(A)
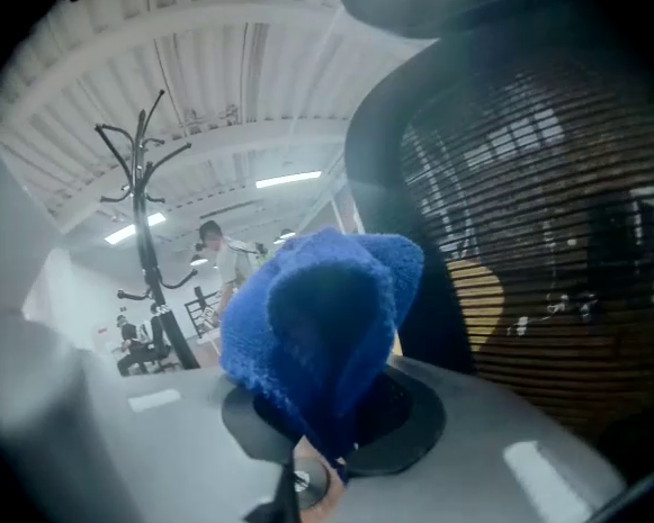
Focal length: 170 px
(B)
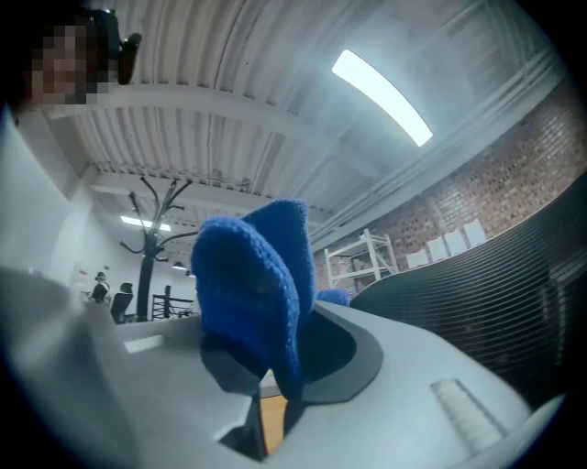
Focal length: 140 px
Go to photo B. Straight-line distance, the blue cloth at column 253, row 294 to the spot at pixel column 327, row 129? 1.98 metres
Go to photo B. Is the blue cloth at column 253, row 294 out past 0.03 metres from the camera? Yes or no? yes
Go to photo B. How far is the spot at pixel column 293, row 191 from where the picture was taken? 2.61 metres
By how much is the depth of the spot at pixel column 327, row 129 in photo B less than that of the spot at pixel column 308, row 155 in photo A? 1.60 metres
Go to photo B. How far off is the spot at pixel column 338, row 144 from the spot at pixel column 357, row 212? 1.46 metres
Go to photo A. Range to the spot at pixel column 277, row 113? 1.94 metres
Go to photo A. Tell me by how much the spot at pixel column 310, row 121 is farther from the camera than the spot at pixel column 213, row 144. 0.44 metres
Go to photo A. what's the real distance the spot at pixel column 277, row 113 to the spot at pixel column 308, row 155 1.18 metres
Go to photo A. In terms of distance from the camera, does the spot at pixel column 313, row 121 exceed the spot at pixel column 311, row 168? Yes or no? no
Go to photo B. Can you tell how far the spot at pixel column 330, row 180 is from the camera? 2.36 metres
